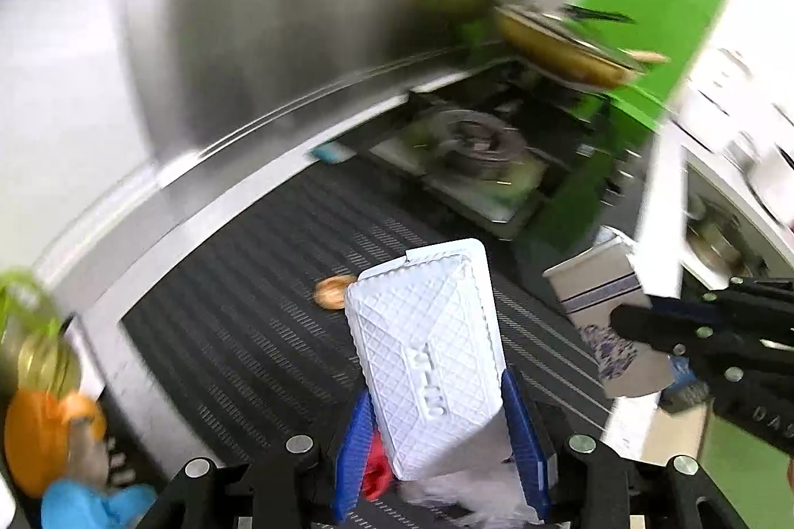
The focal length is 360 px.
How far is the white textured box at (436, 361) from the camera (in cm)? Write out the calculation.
True span ≈ 4.2 cm
Edge pixels: (364, 374), (502, 350)
Span in the image = √((502 - 364)² + (374 - 350)²) = 140 px
Distance = focal length · true span / span in the image = 360 · 4.2 / 140 = 10.8 cm
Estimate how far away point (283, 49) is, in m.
0.30
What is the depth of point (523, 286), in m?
0.35
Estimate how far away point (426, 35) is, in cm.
48.1
